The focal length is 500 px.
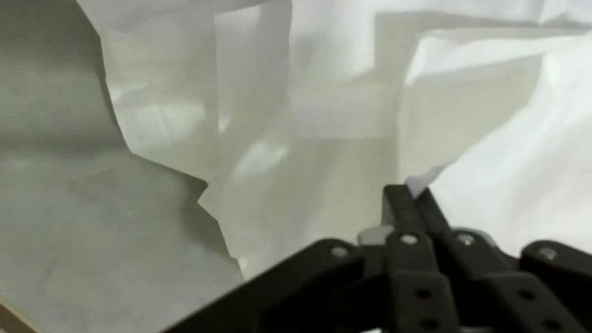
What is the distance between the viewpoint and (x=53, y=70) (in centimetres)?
26.8

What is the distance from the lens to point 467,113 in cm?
18.5

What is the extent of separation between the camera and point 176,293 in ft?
1.16

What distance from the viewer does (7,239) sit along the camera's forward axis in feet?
1.10

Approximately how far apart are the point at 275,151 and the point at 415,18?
0.284ft

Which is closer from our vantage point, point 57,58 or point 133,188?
point 57,58

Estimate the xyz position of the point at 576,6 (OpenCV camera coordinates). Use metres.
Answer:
(0.120, -0.069, 0.206)

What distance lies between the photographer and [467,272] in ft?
0.37

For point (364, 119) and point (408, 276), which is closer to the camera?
point (408, 276)

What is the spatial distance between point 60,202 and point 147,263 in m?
0.07

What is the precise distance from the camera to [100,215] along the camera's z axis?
318mm

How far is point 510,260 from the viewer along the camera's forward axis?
0.404 feet

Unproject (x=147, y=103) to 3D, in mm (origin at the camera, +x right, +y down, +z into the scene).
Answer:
(-74, -31, 252)

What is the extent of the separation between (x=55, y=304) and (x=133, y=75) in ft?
0.70

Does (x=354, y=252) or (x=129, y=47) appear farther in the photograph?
(x=129, y=47)

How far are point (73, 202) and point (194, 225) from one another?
0.07 m

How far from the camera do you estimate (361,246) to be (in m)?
0.13

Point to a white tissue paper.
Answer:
(572, 187)
